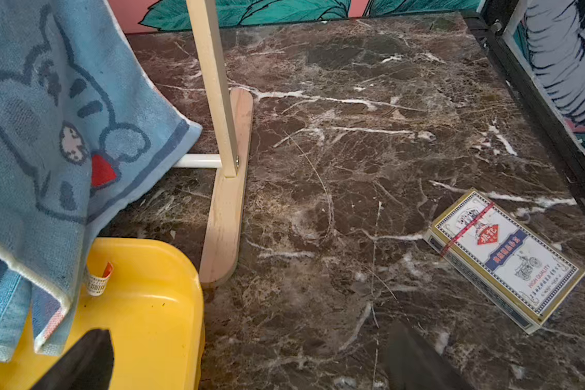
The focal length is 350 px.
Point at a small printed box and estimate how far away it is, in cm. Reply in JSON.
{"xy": [523, 273], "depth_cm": 25.2}
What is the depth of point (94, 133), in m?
0.319
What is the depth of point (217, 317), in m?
0.274
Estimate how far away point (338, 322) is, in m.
0.262
